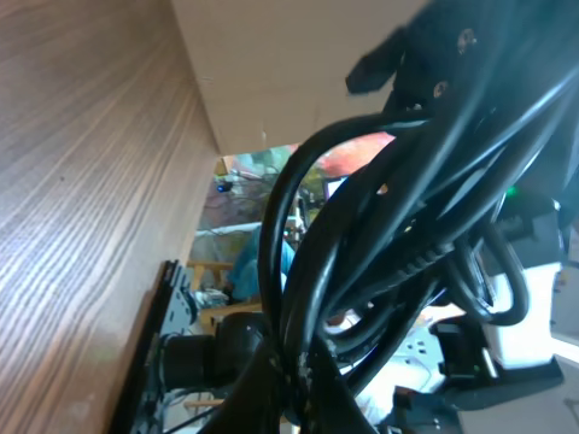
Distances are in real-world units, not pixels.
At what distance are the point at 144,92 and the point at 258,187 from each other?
2081 millimetres

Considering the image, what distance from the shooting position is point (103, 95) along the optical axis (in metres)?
0.456

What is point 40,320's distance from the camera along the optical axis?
1.074 feet

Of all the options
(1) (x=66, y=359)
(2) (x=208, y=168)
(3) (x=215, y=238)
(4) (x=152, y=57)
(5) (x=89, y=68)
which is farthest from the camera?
(3) (x=215, y=238)

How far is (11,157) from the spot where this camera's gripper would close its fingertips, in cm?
32.7

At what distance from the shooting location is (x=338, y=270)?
98 millimetres

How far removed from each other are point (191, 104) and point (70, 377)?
53.2 centimetres

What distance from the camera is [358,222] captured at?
0.322 feet

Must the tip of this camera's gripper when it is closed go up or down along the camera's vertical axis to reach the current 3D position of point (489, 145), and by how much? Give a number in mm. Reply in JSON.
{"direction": "up", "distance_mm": 52}

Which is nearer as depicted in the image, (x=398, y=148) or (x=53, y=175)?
(x=398, y=148)

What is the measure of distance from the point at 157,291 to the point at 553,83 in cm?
51.7

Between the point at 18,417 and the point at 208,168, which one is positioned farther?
the point at 208,168

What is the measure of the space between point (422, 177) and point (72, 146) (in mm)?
396

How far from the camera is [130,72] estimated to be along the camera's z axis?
52.6 centimetres

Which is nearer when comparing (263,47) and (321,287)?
(321,287)

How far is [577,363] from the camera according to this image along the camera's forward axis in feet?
7.727

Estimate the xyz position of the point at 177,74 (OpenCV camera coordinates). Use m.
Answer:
(-0.197, -0.253, 0.692)

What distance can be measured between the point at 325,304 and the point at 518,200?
0.701 feet

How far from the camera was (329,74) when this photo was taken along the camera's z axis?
30.56 inches

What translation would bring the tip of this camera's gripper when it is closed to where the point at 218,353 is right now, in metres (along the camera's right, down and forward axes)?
(-0.081, 0.125, 0.357)

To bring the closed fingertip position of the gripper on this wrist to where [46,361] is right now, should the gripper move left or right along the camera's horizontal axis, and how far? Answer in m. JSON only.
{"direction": "left", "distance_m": 0.205}

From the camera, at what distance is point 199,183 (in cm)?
74.4

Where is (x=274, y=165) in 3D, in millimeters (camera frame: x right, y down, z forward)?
(-98, -334, 2559)

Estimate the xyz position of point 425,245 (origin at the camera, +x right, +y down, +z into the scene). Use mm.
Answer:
(36, 8, 103)

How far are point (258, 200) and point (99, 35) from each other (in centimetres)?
218.2

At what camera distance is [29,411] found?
12.05 inches

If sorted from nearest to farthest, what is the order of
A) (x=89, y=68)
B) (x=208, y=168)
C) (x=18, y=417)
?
(x=18, y=417), (x=89, y=68), (x=208, y=168)
